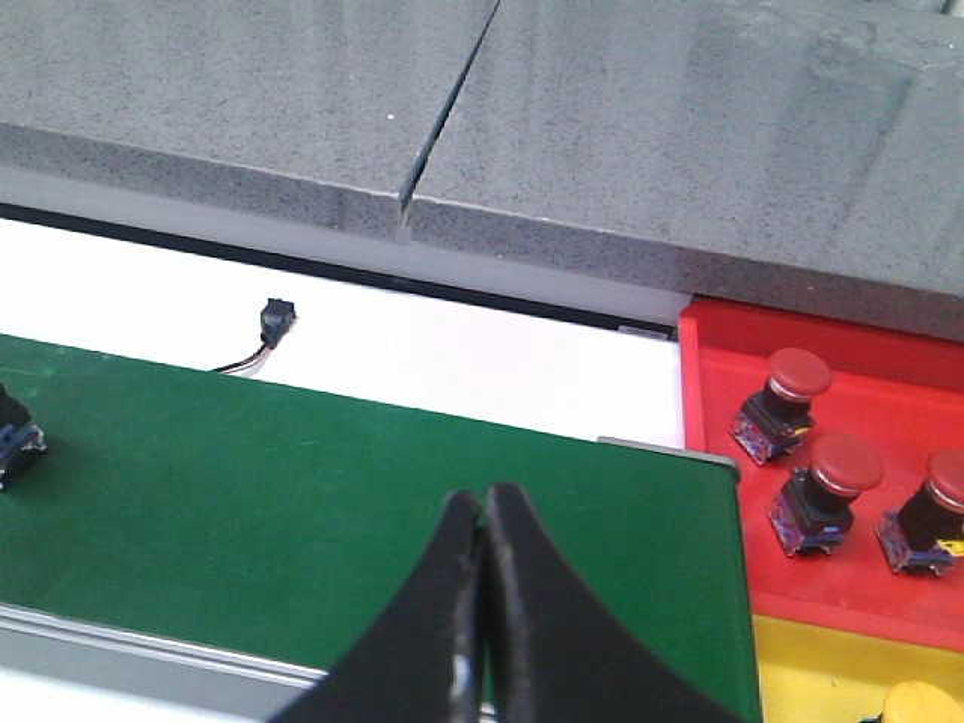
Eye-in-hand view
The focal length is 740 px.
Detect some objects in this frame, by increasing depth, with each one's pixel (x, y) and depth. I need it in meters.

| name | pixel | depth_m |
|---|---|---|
| green conveyor belt | [267, 520] | 0.357 |
| yellow tray | [809, 674] | 0.396 |
| red emergency stop button | [845, 466] | 0.404 |
| red emergency stop button | [945, 467] | 0.406 |
| black plastic part | [921, 518] | 0.422 |
| black plastic part | [823, 508] | 0.422 |
| red emergency stop button | [796, 374] | 0.453 |
| black plastic part | [787, 410] | 0.467 |
| black plastic part | [277, 317] | 0.544 |
| black cable connector | [277, 317] | 0.544 |
| red tray | [902, 393] | 0.557 |
| gray stone slab | [324, 113] | 0.598 |
| gray stone slab | [808, 155] | 0.625 |

